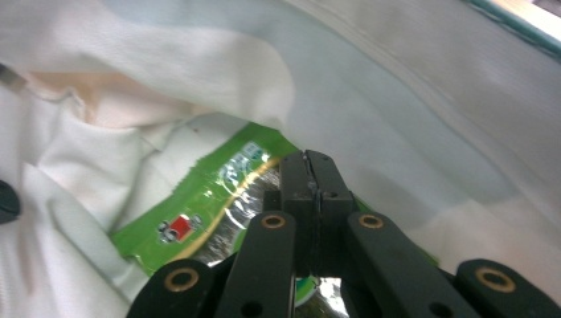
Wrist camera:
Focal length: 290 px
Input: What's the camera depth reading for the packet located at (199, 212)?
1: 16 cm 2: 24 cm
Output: 1
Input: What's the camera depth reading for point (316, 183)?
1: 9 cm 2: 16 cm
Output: 1
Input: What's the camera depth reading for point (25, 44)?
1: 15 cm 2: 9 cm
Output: 1
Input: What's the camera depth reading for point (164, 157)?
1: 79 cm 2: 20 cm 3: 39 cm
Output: 2
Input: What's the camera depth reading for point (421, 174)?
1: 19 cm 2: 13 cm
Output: 2
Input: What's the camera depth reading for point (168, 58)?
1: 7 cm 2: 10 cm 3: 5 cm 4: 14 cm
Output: 4
